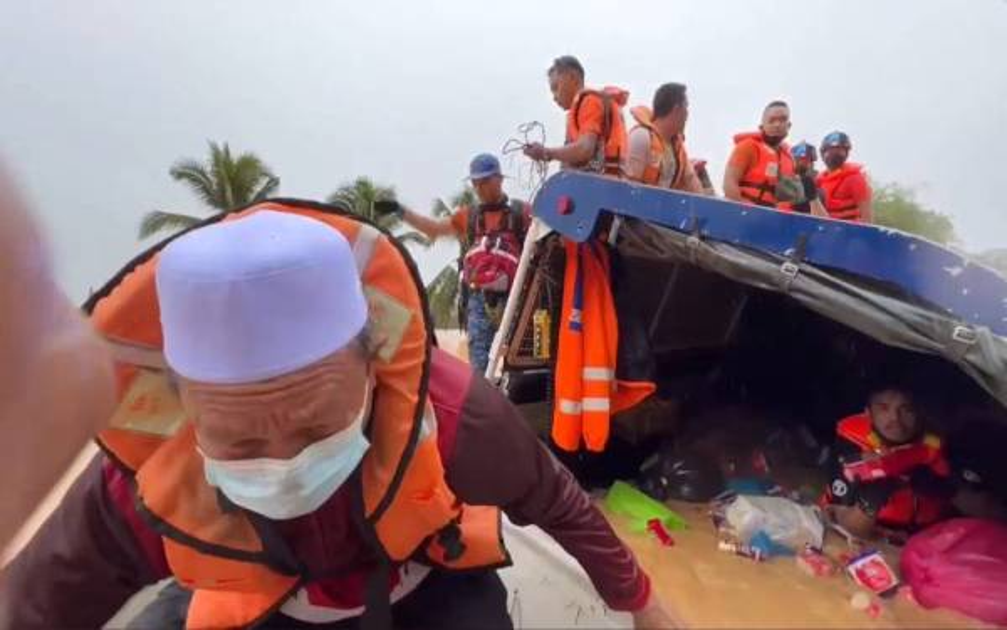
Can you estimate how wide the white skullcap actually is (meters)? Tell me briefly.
To fit around the white skullcap, the fingers should spread 0.172 m.

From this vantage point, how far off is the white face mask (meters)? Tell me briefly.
The distance between the lens and the white face mask is 0.685 m.

